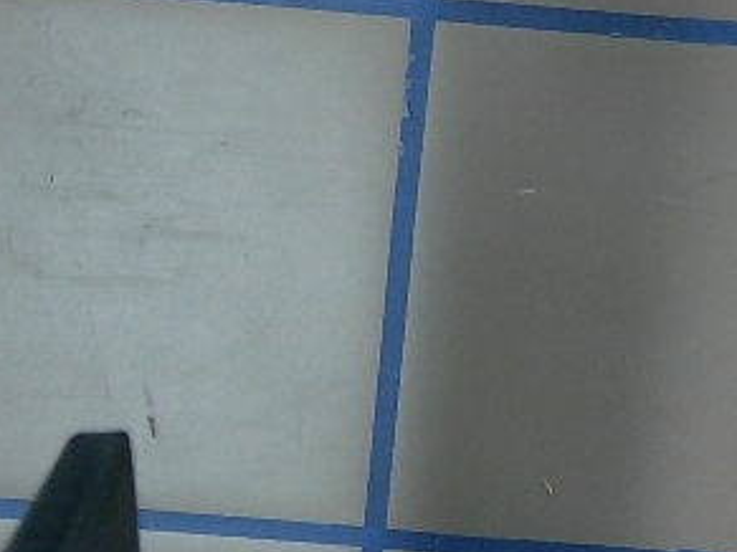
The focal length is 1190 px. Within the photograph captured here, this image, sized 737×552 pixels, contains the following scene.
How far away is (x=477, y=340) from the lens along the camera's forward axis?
51.8cm

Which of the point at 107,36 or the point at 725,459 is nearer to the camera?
the point at 107,36

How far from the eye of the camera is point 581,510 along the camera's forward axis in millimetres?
538

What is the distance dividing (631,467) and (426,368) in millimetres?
102

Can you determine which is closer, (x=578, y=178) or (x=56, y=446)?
(x=578, y=178)

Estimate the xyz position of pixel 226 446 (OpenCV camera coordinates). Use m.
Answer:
(-0.062, 0.075, 0.535)

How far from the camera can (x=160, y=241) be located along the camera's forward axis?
1.675 feet

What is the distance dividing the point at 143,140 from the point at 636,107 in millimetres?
208

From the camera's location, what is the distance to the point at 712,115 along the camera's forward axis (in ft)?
1.604

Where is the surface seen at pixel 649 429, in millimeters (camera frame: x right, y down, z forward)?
(124, 67, 527)

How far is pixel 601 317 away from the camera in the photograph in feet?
1.685

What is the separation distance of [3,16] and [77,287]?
11.9 cm

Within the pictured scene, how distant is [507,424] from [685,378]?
0.262 ft

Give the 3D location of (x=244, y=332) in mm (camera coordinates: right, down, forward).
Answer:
(-54, 24, 520)

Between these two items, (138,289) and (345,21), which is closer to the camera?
(345,21)

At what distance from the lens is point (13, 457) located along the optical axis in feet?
1.769

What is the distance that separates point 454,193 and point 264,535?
0.178 meters

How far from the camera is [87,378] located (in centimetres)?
52.8

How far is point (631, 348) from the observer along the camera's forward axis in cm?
51.7

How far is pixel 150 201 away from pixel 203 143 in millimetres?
34

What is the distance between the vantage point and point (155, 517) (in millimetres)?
545
